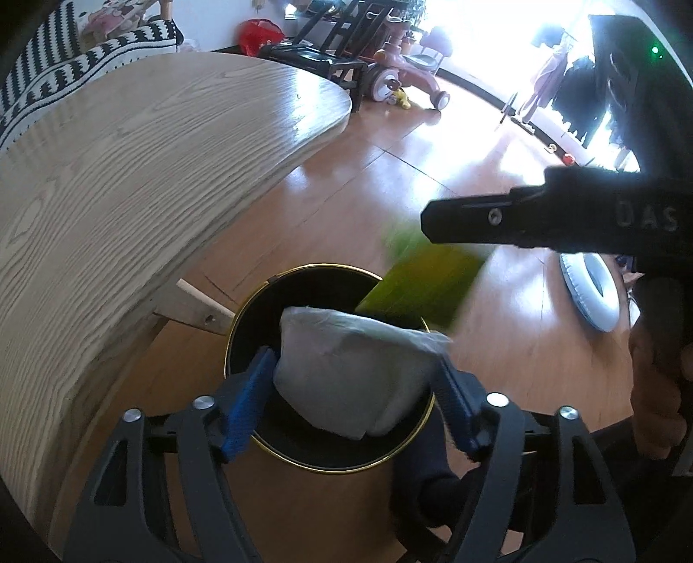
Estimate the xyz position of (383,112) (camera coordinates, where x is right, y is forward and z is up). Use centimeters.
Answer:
(18.6, 119.5, 88.6)

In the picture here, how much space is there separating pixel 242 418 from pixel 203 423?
1.4cm

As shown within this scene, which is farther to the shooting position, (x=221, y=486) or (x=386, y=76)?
(x=386, y=76)

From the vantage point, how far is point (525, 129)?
211.4 cm

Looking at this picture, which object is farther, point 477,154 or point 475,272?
point 477,154

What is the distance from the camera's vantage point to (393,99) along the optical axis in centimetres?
127.2

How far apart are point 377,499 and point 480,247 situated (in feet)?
1.75

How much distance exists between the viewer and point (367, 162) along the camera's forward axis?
0.90m

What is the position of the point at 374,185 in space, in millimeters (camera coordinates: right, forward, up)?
(87, 842, 315)

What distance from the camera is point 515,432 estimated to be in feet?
0.17

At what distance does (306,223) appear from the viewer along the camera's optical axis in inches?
27.46

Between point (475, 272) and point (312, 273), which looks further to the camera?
point (312, 273)

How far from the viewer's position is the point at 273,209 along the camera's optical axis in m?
0.69

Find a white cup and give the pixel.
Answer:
(347, 368)

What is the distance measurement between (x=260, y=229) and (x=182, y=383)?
419 millimetres

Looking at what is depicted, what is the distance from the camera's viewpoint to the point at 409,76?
4.025ft

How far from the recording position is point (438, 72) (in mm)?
2260

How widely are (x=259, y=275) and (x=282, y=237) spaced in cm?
12.2
